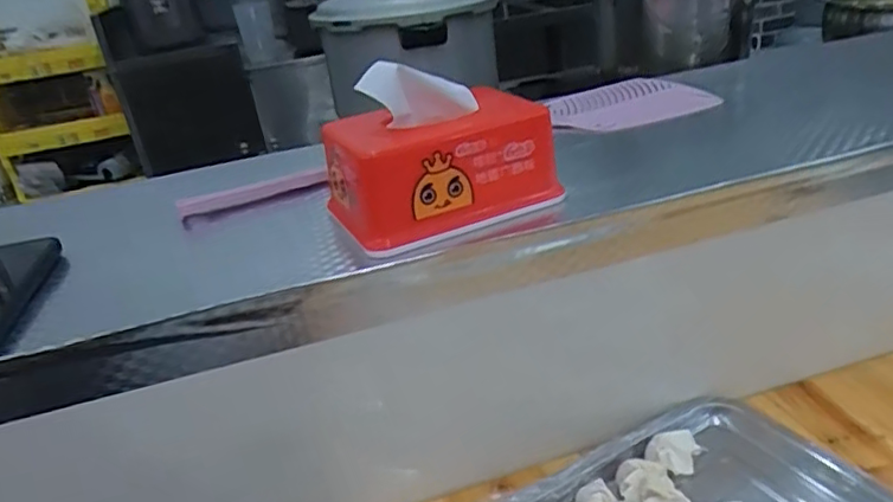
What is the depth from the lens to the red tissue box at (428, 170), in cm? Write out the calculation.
Edges: (324, 157), (555, 157)
Physical span across the view ≈ 16.8 cm
Span in the image = 555 − 324 = 231 px
Focal length ≈ 660 px
Depth = focal length × physical span ÷ span in the image = 660 × 16.8 ÷ 231 = 48.0 cm
